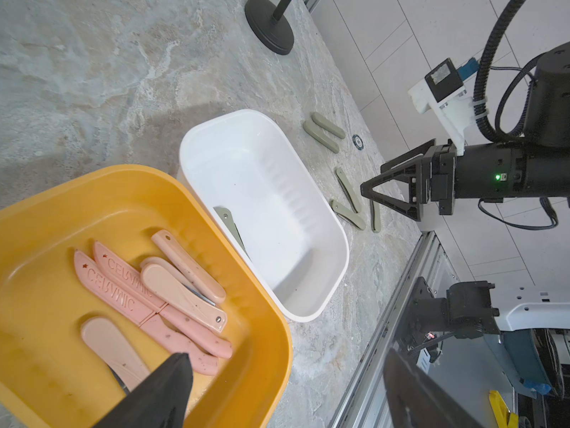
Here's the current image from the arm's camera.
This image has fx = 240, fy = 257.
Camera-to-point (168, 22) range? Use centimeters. 35.6 cm
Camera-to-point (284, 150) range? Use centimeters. 34.3 cm
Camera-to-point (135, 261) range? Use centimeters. 23.7 cm
